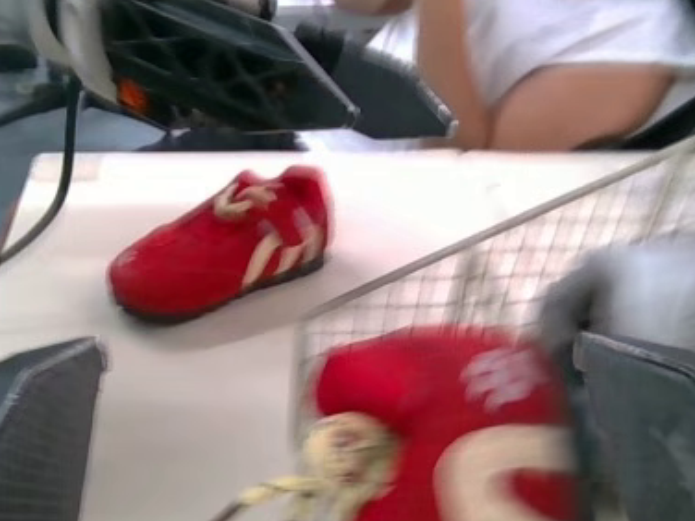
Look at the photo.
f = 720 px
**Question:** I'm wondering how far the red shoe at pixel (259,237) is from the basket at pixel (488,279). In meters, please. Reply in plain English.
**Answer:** The red shoe at pixel (259,237) lies at a distance from the basket at pixel (488,279) of about 0.209 meters.

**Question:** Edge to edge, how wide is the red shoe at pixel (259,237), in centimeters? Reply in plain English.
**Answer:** The width across the red shoe at pixel (259,237) works out to 6.8 centimeters.

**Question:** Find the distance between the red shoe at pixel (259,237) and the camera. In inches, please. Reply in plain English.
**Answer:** Looking through the camera, the red shoe at pixel (259,237) is about 18.3 inches away.

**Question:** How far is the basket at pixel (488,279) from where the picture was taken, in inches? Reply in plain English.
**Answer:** The basket at pixel (488,279) appears at a camera distance of 11.3 inches.

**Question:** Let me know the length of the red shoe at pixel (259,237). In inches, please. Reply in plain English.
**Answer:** Physically, the red shoe at pixel (259,237) is about 6.2 inches in length.

